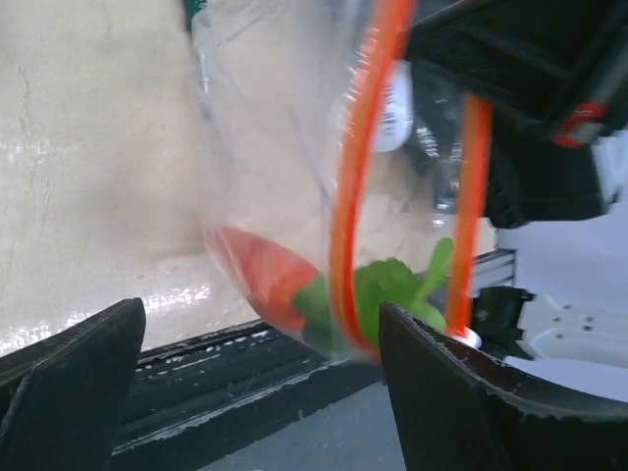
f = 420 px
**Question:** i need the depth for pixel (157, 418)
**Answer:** It's about 0.349 metres away.

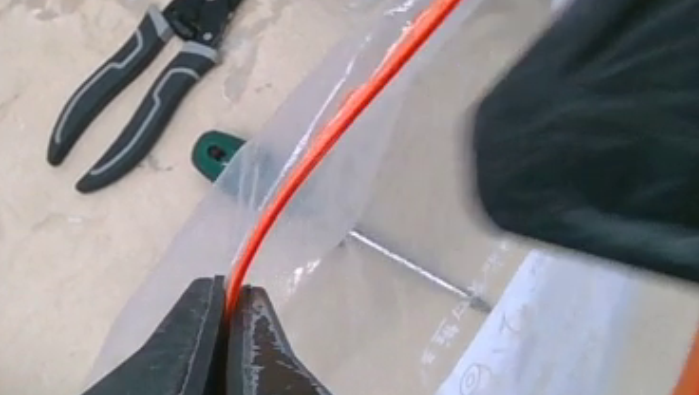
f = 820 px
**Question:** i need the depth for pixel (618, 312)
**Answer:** It's about 0.370 metres away.

